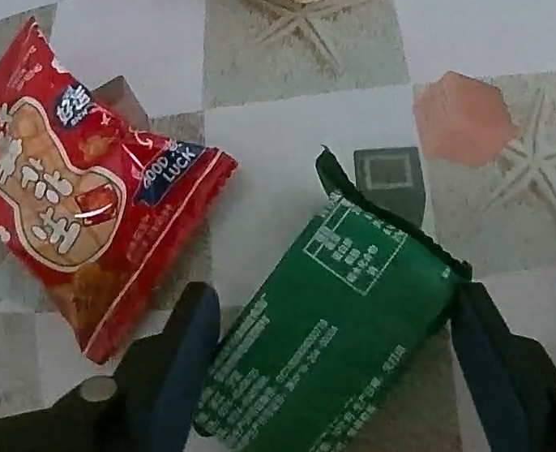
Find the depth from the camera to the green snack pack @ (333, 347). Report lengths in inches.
Approximately 4in.

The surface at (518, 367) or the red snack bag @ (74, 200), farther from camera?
The red snack bag @ (74, 200).

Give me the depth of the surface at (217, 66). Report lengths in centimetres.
Approximately 16cm.

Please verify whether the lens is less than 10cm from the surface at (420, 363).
No.

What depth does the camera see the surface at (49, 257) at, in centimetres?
Approximately 12cm.

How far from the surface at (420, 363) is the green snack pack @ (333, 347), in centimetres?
Approximately 4cm.

